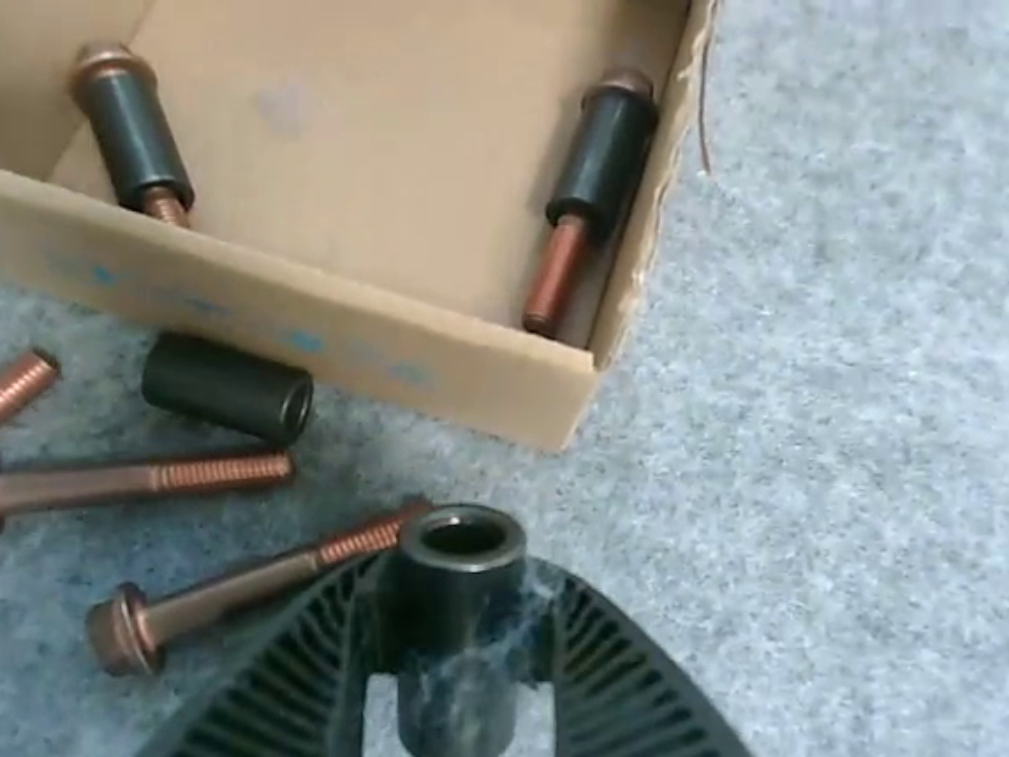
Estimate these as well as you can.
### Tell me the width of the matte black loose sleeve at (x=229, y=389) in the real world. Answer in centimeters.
1.8 centimeters

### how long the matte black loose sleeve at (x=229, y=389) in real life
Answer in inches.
1.5 inches

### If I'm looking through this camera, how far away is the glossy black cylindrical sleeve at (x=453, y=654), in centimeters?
10.9 centimeters

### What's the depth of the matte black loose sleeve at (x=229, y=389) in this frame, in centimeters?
17.9 centimeters

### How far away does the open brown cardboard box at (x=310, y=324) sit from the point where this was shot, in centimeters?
16.3 centimeters

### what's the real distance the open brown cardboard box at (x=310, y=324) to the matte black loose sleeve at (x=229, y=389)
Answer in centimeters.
3.0 centimeters

